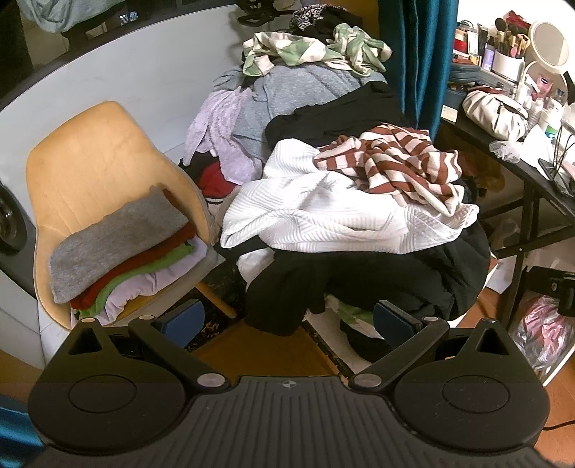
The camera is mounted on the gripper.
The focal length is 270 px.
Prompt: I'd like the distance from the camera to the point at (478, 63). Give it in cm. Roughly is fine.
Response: approximately 64 cm

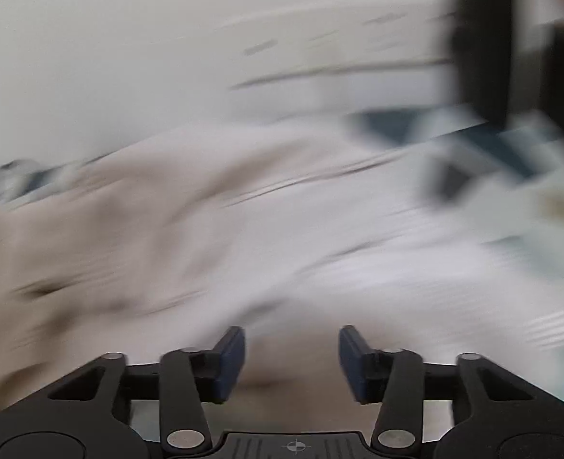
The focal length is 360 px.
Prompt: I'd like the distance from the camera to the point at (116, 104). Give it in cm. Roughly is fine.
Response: approximately 53 cm

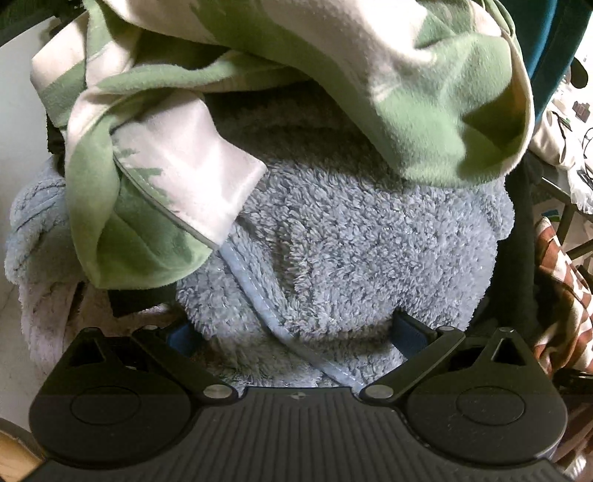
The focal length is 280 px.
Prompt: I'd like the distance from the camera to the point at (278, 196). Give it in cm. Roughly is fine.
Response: approximately 10 cm

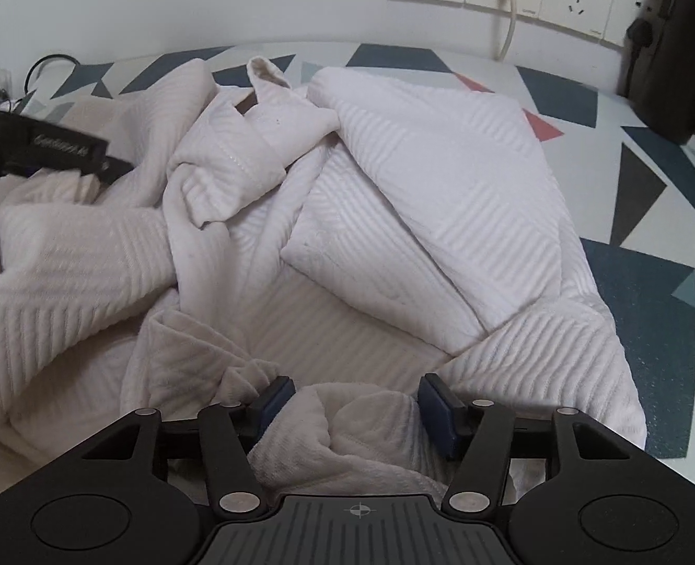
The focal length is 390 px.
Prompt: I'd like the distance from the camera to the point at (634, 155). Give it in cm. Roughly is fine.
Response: approximately 28 cm

